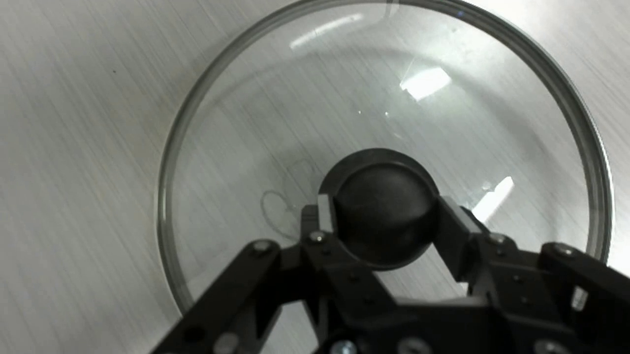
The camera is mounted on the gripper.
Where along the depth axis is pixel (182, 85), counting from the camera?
24.3 cm
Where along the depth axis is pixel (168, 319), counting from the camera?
22.2 cm
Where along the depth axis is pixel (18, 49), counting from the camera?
25.7 cm
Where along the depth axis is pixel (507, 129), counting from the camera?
21.8 cm
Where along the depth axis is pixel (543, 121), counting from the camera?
21.8 cm
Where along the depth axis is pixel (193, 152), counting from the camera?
23.3 cm
